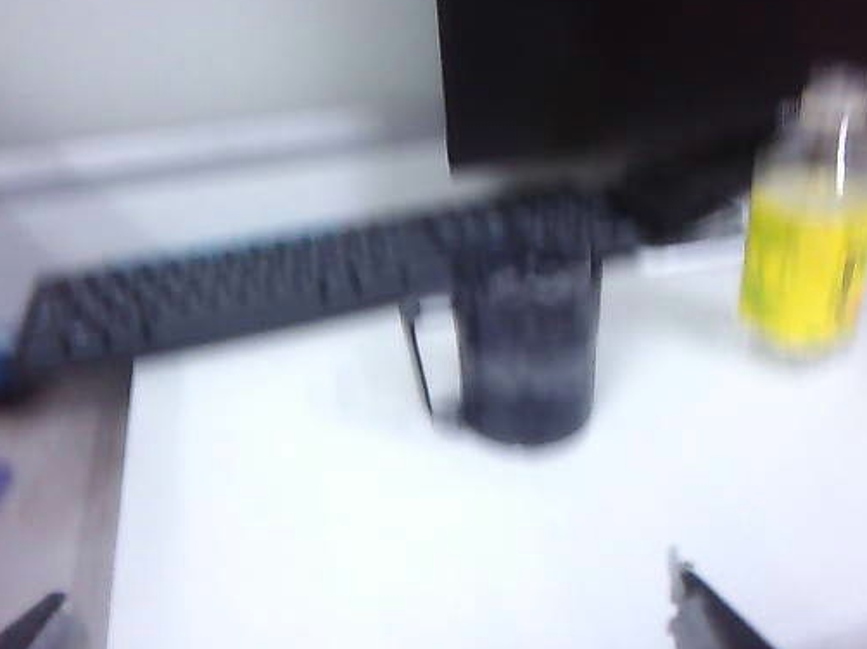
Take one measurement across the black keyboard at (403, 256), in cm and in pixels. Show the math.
Real size ≈ 43.4 cm
Opposite edges: (21, 330), (623, 215)
Size in the image = √((623 - 21)² + (330 - 215)²) = 613 px
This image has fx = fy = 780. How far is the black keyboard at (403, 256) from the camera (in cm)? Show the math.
Distance = focal length · real size / size in the image = 780 · 43.4 / 613 = 55.2 cm
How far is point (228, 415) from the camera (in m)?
0.457
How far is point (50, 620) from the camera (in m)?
0.087
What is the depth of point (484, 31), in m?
0.523
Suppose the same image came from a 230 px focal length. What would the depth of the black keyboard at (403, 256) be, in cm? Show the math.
Distance = focal length · real size / size in the image = 230 · 43.4 / 613 = 16.3 cm
